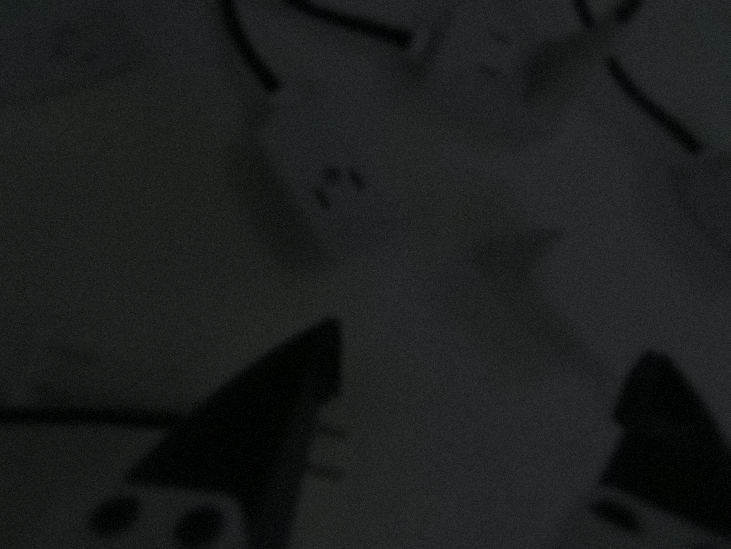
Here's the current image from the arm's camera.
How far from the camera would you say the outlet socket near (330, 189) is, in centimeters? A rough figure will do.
16 centimetres.
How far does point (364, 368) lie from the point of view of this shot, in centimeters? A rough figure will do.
17 centimetres.
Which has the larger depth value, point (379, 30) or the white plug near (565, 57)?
Point (379, 30).
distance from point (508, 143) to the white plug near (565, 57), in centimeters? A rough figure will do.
3 centimetres.
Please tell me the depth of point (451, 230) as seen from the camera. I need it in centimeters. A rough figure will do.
17 centimetres.
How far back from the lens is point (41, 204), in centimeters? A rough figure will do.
16 centimetres.
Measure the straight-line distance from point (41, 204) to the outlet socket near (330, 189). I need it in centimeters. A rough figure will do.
9 centimetres.
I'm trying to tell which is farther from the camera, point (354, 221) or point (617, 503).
Point (354, 221).
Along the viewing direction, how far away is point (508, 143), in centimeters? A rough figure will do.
18 centimetres.
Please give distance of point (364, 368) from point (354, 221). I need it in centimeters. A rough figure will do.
5 centimetres.
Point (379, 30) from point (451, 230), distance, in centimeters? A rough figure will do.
7 centimetres.
